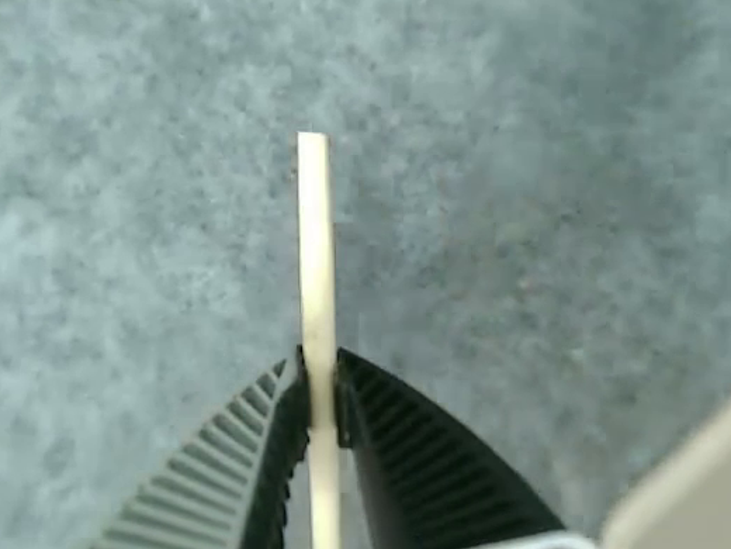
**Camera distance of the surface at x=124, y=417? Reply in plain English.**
The camera is 13.7 cm from the surface at x=124, y=417.

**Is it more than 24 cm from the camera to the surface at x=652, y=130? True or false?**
false

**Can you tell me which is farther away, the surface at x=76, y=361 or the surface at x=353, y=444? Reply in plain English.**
The surface at x=76, y=361, it's more distant.

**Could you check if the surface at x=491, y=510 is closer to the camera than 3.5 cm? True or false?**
false

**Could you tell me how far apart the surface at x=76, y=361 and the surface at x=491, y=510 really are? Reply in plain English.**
~9.2 cm

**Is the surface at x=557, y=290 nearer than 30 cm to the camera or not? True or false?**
true

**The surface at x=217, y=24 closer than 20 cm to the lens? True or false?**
true

